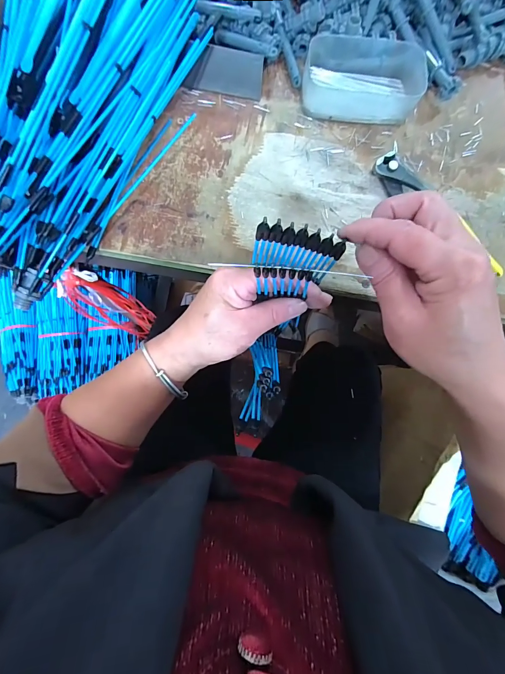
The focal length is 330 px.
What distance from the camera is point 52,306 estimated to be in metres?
0.742

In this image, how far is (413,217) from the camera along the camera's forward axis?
194 mm

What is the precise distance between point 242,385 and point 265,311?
862 mm

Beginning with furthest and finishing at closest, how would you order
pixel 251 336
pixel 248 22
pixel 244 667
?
pixel 248 22, pixel 251 336, pixel 244 667

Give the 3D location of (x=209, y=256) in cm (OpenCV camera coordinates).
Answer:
(-4.1, -7.8, 31.8)

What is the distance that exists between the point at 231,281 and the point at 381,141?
0.256m

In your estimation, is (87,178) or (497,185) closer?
(87,178)

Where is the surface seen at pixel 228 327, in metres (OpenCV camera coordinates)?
(-0.018, -0.007, 0.244)

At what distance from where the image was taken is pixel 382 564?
0.173 meters

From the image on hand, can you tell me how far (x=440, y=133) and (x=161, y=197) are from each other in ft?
1.018

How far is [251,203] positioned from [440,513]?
18.29 inches

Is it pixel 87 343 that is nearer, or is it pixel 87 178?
pixel 87 178

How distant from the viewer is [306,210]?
335mm

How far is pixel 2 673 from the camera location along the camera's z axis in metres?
0.108

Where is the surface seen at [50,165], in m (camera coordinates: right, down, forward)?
(-0.153, -0.130, 0.250)

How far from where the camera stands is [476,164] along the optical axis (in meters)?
0.358

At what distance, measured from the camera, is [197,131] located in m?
0.340

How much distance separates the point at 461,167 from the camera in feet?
1.172

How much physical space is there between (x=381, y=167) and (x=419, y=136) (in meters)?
0.072

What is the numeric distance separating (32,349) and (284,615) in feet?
2.661

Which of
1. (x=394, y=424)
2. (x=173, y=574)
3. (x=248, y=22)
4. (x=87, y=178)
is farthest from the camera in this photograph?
(x=394, y=424)

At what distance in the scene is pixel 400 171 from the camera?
1.105 ft

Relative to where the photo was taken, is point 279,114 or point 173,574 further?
point 279,114
